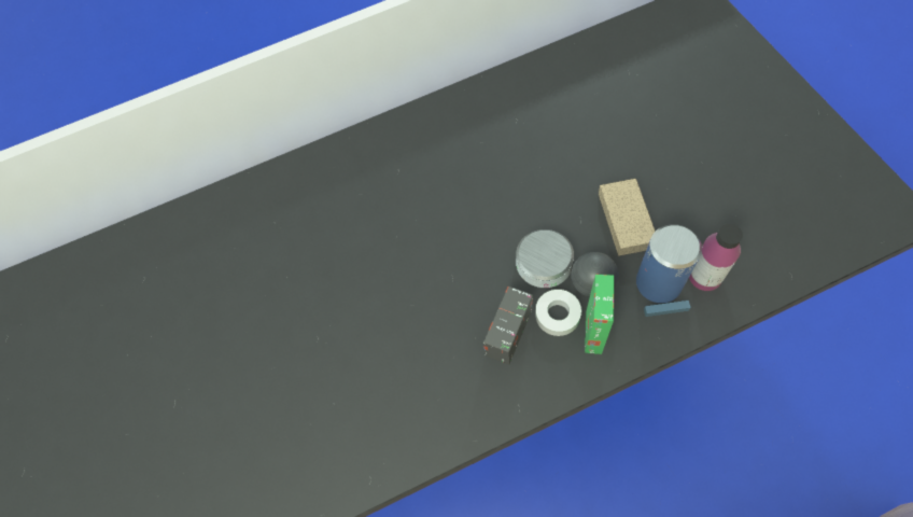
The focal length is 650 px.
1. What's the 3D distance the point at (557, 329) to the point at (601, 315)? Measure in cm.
12.3
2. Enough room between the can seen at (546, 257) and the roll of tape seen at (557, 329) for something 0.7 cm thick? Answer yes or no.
yes
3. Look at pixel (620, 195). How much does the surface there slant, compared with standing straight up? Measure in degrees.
90
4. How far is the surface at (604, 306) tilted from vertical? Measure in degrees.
90
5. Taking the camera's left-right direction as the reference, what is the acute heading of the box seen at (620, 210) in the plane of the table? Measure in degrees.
80
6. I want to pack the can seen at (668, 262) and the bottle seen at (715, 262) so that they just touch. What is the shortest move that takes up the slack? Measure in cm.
1.3
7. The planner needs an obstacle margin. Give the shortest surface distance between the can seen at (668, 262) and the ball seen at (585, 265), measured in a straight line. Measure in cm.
3.0
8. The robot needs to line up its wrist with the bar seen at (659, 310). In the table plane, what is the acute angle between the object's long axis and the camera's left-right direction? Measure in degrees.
6
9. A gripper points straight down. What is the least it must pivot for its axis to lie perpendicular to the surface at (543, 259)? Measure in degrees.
0
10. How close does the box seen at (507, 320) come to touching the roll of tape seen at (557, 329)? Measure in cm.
0.6
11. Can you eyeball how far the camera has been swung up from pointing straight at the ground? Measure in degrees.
27
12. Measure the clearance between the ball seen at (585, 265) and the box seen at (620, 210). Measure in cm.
3.0
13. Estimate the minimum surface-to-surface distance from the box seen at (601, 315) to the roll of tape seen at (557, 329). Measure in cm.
0.9
